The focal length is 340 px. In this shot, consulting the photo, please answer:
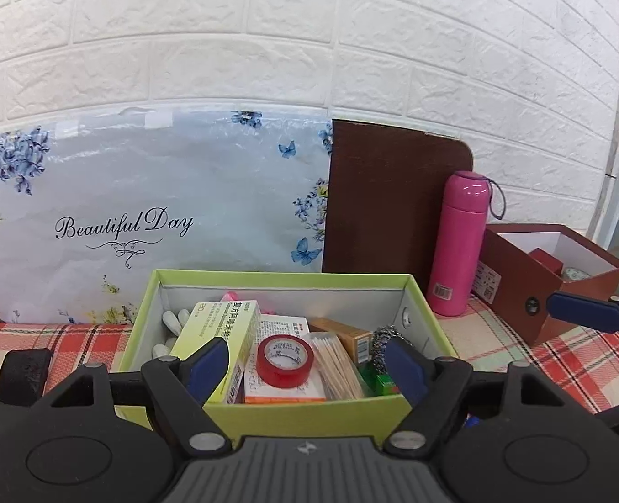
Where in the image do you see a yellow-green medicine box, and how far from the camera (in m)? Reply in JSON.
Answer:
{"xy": [210, 322], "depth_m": 0.296}

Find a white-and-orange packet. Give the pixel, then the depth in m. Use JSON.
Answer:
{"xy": [286, 388], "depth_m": 0.256}

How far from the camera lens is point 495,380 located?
0.083 meters

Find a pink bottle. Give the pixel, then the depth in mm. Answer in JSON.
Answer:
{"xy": [459, 243], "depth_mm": 410}

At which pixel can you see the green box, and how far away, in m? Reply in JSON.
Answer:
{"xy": [311, 416], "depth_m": 0.223}

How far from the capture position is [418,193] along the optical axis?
423 millimetres

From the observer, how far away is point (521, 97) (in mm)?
419

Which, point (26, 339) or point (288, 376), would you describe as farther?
point (26, 339)

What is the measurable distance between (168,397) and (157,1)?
0.375 m

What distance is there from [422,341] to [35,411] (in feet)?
1.077

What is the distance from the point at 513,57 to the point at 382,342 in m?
0.457

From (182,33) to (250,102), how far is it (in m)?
0.112

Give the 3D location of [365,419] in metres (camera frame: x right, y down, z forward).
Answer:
(0.043, 0.129, 0.236)

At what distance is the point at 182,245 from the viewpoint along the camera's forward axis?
1.211 ft

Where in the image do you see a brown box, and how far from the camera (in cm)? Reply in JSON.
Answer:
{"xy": [521, 279], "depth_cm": 40.6}

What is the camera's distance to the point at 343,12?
0.315m

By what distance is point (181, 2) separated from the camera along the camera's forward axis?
268 millimetres

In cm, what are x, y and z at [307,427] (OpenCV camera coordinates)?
(-0.2, 13.2, 23.1)

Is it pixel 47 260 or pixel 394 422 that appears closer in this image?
pixel 394 422

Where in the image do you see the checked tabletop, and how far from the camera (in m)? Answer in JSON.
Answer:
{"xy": [37, 344], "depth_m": 0.314}

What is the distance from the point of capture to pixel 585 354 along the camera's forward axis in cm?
37.7

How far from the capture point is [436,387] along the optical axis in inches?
3.29

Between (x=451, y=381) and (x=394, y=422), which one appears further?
(x=394, y=422)
